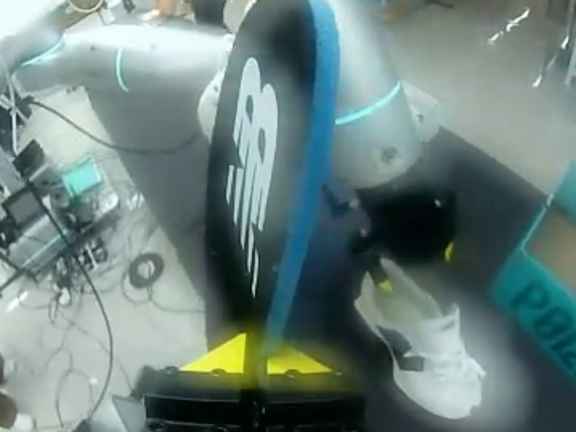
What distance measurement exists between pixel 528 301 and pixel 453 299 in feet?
0.48

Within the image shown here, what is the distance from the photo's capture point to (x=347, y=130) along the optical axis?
0.895 feet

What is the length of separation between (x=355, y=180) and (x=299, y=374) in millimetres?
243

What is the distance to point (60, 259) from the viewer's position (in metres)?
1.70

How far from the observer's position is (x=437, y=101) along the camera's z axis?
708 millimetres

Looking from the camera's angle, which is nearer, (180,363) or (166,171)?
(166,171)

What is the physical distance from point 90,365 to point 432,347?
157.3 cm

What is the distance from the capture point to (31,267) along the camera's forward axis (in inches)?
62.75

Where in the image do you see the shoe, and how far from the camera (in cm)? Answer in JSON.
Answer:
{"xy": [424, 341], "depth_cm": 42.5}

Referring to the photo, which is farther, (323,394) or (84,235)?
(84,235)

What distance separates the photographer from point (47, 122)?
293.0 centimetres

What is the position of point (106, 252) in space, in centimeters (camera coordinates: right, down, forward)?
(-101.7, 21.2, 171.1)

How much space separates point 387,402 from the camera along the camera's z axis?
1.544 ft

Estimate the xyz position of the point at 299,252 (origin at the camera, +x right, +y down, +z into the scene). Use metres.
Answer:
(0.003, 0.009, 0.087)

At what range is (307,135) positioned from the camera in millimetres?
78

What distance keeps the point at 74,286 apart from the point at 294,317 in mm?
1603

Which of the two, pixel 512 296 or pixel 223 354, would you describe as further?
pixel 512 296

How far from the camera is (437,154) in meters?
0.74

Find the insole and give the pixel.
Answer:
[259,167]
